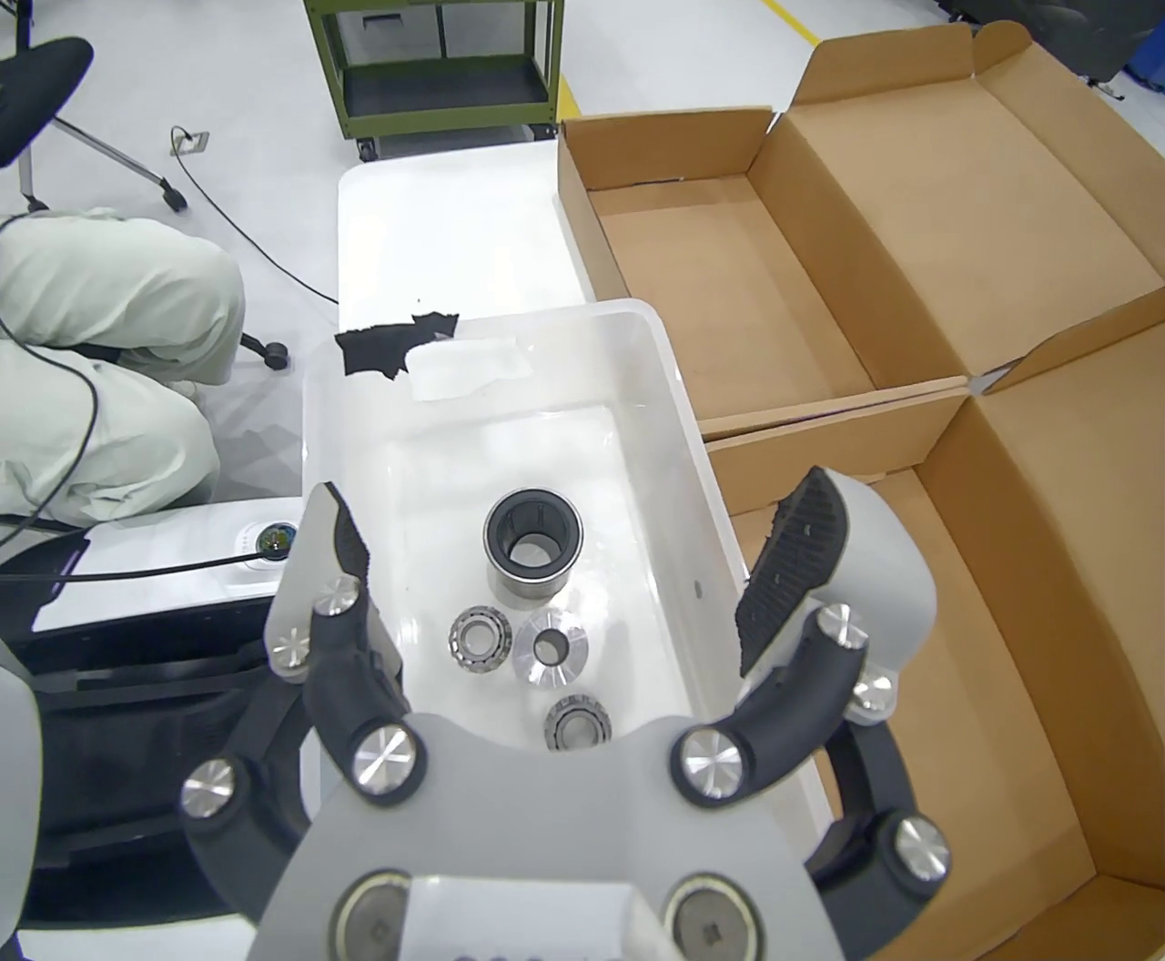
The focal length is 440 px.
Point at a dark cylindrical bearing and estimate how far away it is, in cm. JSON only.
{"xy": [531, 515], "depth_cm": 24.2}
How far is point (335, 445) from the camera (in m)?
0.234
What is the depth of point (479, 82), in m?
1.311
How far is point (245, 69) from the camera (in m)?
1.503
